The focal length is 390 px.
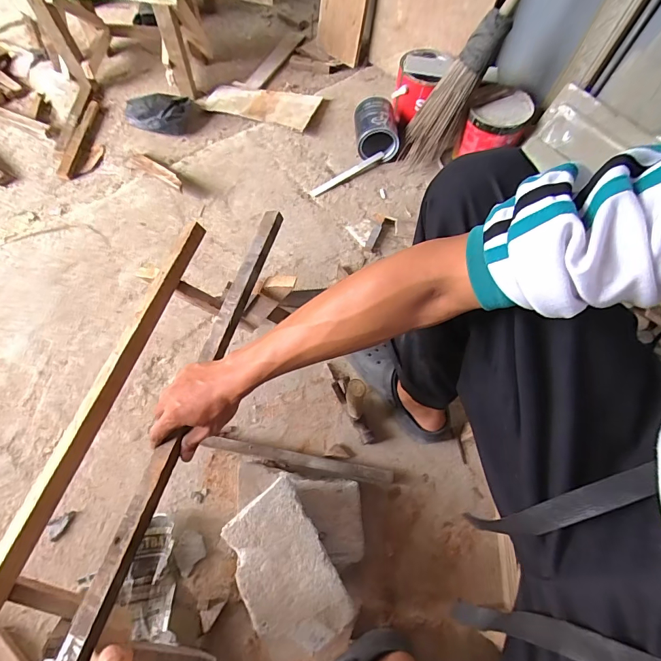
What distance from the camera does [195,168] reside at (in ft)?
3.36

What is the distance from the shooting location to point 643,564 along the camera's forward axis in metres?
0.31

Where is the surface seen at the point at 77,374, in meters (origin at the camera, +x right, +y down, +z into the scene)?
(-0.504, 0.087, 0.775)

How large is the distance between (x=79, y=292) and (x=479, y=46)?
3.412 feet

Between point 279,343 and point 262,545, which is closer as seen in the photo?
point 279,343

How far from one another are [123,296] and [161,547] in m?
0.51

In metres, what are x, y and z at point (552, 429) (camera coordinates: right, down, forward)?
(0.223, 0.099, 0.391)

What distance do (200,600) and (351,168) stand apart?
98.9cm

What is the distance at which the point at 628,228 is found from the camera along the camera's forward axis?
242 millimetres

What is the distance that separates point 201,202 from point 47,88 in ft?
2.32

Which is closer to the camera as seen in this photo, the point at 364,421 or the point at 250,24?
the point at 364,421

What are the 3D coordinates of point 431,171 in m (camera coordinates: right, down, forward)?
(0.276, -0.436, 1.064)

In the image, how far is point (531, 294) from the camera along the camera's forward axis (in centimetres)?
27.5

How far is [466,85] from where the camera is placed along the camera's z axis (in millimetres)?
925

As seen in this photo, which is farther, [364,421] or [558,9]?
[558,9]

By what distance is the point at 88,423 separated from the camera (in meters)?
0.58

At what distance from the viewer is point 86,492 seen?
0.69 meters

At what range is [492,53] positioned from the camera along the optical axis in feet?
2.95

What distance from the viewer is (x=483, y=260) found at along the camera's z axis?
0.30 meters

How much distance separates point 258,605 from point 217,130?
45.41 inches

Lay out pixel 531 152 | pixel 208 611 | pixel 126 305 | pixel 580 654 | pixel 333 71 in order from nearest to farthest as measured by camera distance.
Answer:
1. pixel 580 654
2. pixel 208 611
3. pixel 126 305
4. pixel 531 152
5. pixel 333 71

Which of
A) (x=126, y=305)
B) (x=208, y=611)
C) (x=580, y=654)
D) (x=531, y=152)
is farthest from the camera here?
(x=531, y=152)

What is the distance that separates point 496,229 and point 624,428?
0.26 m
